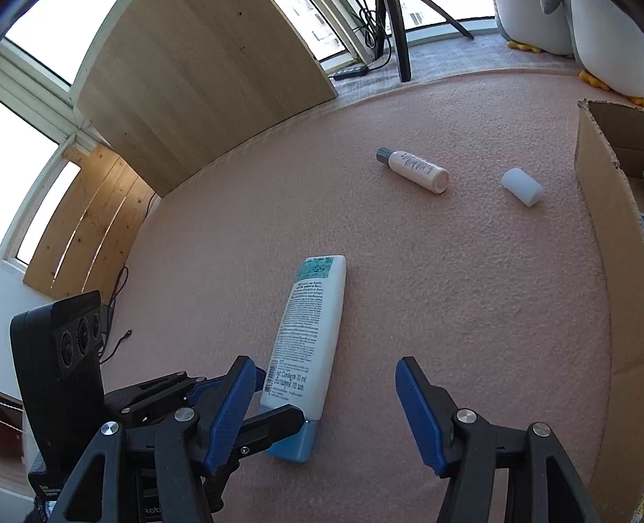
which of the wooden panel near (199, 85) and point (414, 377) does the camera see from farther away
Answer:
the wooden panel near (199, 85)
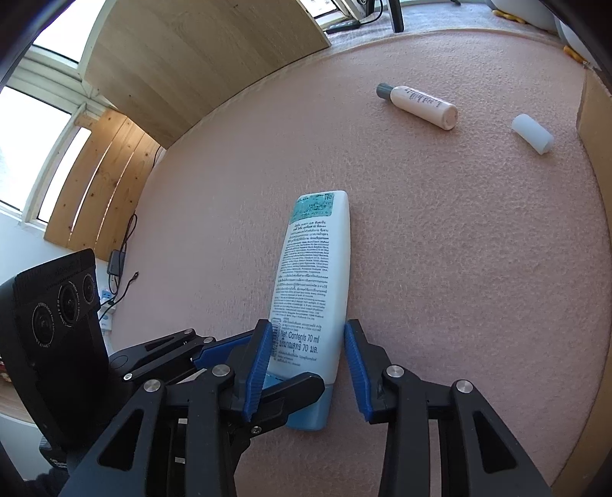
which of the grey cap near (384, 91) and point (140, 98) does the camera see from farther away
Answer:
point (140, 98)
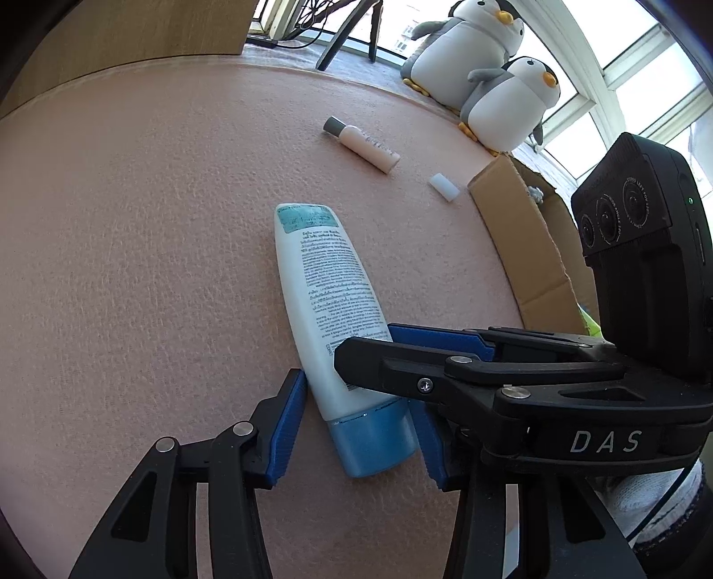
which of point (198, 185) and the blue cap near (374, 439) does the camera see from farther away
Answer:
point (198, 185)
